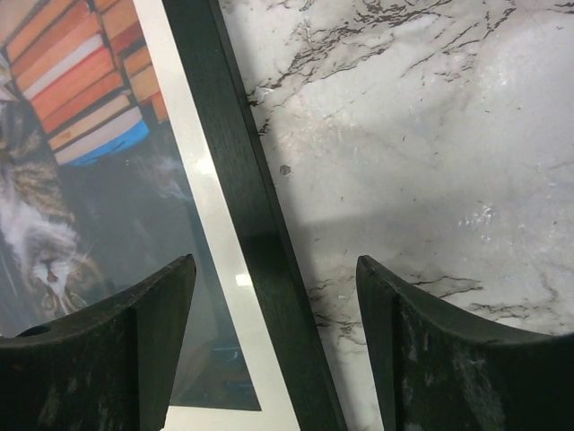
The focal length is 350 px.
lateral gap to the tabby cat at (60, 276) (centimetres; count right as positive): -16.3
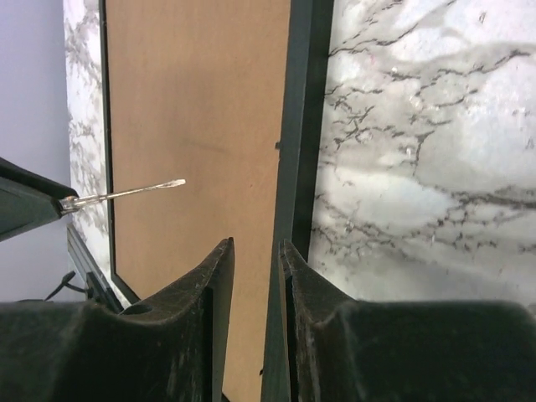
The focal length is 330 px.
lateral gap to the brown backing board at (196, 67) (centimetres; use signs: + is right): -5.0
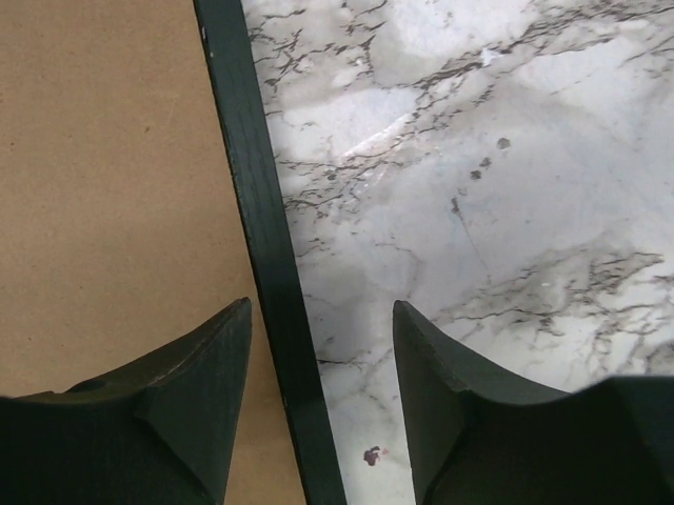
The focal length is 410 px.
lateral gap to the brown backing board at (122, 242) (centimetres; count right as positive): -7.8
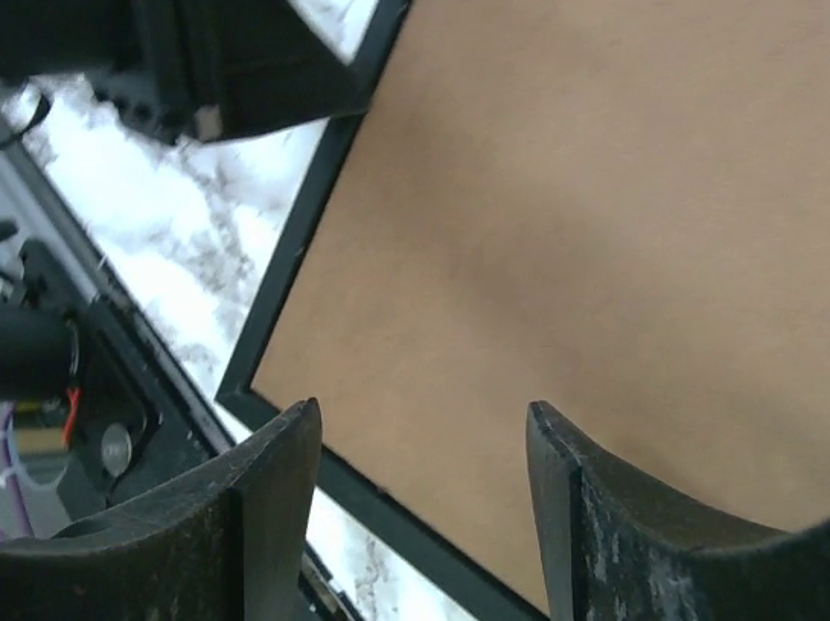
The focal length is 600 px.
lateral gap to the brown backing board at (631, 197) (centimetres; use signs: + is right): 7.3
